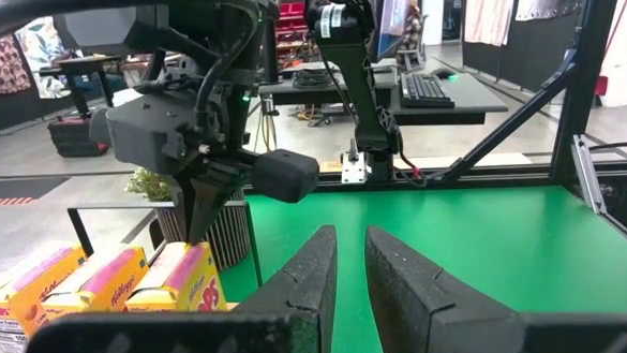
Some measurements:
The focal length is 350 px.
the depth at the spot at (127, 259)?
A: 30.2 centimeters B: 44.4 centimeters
A
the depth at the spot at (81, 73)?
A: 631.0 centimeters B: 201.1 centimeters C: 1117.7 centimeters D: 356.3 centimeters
D
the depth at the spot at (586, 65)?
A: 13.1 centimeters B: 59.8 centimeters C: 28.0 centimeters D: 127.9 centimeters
B
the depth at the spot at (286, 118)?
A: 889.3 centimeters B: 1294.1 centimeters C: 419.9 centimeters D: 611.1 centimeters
C
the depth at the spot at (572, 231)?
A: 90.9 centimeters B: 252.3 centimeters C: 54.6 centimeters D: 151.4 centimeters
C
